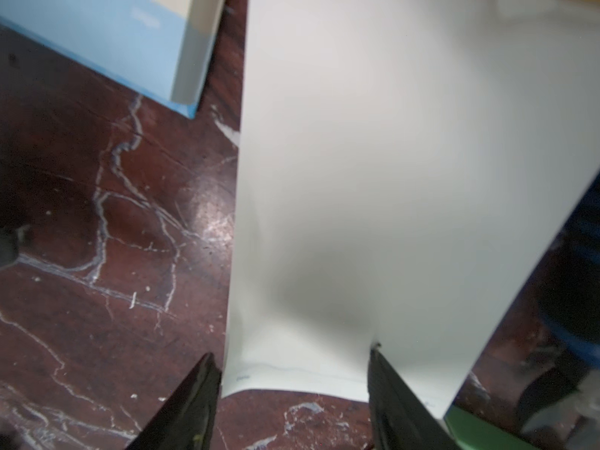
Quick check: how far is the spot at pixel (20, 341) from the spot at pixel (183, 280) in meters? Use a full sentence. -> The direct distance between the spot at pixel (20, 341) and the spot at pixel (183, 280) works out to 0.10m.
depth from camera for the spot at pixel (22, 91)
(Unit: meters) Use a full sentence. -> From the lens, the spot at pixel (22, 91) is about 0.08m away.
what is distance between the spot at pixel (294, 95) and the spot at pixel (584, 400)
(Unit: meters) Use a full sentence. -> Measured in 3D, the distance from the spot at pixel (294, 95) to the spot at pixel (584, 400) is 0.14m.
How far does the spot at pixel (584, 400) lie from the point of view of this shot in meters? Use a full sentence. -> From where the picture was taken, the spot at pixel (584, 400) is about 0.09m away.
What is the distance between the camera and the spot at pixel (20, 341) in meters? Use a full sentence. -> The camera sees the spot at pixel (20, 341) at a depth of 0.12m.
